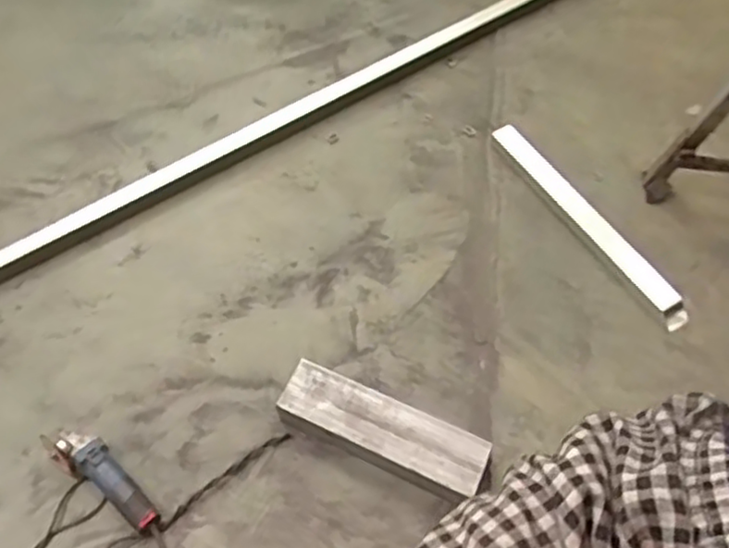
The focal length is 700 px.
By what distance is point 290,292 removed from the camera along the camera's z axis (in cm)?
162.4

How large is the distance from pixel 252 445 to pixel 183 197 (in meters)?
0.661

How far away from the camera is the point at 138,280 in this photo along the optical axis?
1660 mm

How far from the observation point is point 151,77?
2011mm

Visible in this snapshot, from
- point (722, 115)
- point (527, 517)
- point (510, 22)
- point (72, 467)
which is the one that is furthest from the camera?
point (510, 22)

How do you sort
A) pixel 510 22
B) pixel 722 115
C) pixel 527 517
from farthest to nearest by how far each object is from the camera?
pixel 510 22
pixel 722 115
pixel 527 517

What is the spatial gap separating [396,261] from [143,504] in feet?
2.492

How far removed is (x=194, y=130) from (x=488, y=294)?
91.8 centimetres

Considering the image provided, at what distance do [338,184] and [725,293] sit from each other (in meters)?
0.951

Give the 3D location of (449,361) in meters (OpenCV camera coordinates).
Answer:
(0.182, 0.188, 1.512)

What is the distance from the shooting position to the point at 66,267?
5.518 ft

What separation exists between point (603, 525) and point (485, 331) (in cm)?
127.9

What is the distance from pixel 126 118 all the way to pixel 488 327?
123.4cm

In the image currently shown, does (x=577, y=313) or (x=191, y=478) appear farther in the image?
(x=577, y=313)

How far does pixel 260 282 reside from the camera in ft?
5.504

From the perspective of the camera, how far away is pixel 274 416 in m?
1.450

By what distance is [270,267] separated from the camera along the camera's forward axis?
1.693m

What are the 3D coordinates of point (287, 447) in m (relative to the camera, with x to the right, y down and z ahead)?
(-0.157, 0.352, 1.429)

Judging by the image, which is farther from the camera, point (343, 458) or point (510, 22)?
point (510, 22)

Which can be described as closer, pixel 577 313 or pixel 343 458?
pixel 343 458

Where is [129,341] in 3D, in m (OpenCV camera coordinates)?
(-0.531, 0.151, 1.586)

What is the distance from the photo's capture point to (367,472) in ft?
4.564

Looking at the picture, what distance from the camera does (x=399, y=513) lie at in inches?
53.04
